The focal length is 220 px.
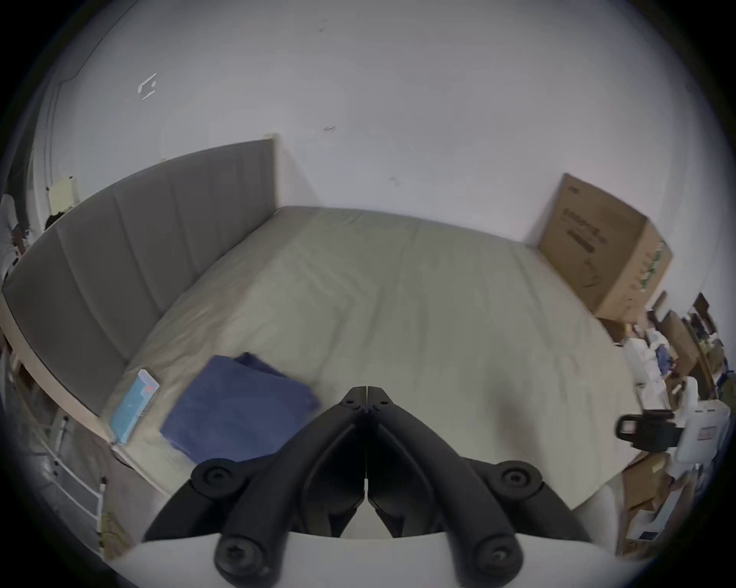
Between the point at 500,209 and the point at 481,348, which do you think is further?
the point at 500,209

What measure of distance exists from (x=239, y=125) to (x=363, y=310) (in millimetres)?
1136

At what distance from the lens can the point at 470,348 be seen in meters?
0.44

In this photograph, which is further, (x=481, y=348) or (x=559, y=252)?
(x=559, y=252)

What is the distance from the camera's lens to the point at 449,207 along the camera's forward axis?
38.89 inches

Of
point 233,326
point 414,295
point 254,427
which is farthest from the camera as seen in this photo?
point 414,295

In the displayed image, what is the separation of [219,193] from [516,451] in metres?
0.99

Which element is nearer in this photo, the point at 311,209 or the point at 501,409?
the point at 501,409

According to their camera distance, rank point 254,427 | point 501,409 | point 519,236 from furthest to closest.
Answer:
point 519,236 > point 501,409 > point 254,427

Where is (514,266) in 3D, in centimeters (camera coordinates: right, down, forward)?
(60.4, -11.8, 76.9)

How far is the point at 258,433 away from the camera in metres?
0.25

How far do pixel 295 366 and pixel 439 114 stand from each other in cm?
108.0

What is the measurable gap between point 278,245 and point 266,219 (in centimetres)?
30.9

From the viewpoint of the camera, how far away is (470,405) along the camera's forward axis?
13.18 inches

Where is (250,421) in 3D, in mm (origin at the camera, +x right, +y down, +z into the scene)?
(-177, 190, 260)

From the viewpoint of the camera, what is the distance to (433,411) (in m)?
0.33

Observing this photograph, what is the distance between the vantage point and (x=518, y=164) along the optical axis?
2.554ft

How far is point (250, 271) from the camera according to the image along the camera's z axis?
57.0 cm

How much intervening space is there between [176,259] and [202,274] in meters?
0.12

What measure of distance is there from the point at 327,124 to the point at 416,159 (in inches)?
17.30

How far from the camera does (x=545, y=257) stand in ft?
3.10

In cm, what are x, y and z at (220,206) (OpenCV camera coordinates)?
(-48.1, -28.8, 56.5)

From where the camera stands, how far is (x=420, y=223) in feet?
3.19
